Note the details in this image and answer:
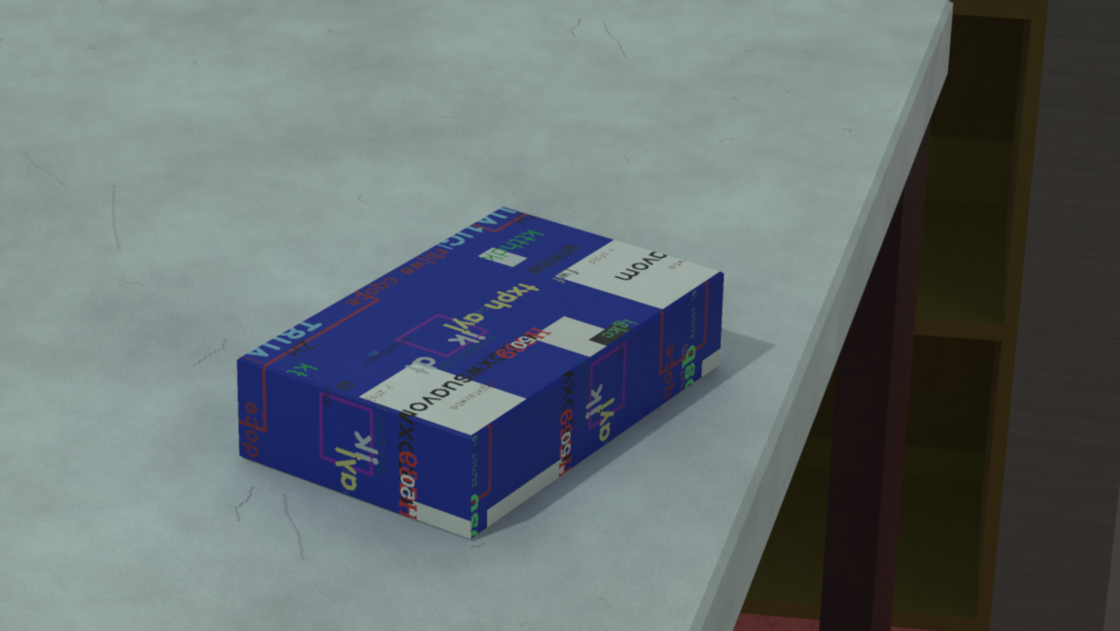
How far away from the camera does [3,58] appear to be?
1.045 metres

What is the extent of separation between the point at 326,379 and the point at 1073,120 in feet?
3.134

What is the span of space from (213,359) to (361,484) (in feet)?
0.289

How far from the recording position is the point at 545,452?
787 mm

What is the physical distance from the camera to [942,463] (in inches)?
102.79

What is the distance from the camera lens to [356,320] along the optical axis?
2.661 ft

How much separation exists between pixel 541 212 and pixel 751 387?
0.124 metres

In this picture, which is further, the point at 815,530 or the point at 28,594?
the point at 815,530

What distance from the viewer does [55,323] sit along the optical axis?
0.870 m

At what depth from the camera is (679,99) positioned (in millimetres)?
1025

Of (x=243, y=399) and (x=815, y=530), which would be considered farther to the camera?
(x=815, y=530)

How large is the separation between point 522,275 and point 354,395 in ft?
0.264

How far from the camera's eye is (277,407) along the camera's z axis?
78.9cm

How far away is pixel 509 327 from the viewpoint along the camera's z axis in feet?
2.655

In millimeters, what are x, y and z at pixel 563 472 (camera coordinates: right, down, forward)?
(1, 39, 798)

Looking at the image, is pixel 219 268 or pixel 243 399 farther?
pixel 219 268

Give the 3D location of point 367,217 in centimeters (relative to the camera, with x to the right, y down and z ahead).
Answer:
(-5.6, -2.9, 93.8)
